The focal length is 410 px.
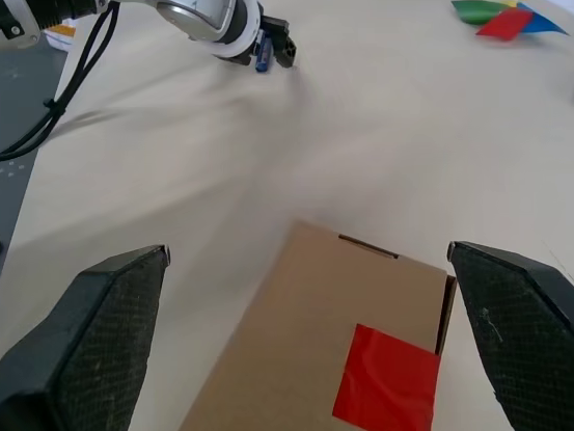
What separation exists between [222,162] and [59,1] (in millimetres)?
160

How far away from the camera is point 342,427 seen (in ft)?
0.51

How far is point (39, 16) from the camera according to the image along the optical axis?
278 mm

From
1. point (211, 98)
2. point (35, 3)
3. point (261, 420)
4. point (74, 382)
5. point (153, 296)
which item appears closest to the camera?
point (74, 382)

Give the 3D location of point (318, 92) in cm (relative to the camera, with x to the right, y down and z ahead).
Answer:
(3.4, -13.4, 44.5)

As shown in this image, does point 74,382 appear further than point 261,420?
No

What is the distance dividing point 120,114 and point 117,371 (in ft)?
1.21

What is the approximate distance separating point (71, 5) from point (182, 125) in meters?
0.13

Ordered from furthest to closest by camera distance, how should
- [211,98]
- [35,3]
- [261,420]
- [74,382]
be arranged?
[211,98] → [35,3] → [261,420] → [74,382]

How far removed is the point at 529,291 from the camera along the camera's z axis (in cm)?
7.0

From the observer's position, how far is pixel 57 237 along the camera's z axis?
294mm

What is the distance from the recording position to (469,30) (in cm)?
60.1

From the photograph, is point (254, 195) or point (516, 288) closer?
point (516, 288)

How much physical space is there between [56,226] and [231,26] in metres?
0.22

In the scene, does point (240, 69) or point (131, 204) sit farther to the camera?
point (240, 69)

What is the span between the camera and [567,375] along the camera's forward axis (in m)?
0.06

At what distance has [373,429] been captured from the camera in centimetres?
15.4

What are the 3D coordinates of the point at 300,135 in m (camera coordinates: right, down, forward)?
(0.013, -0.077, 0.391)

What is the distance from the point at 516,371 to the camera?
7.3cm

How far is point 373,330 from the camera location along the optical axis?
18.5 centimetres

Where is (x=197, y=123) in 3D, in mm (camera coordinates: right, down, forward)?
(-85, -88, 390)

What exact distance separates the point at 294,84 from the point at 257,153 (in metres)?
0.13
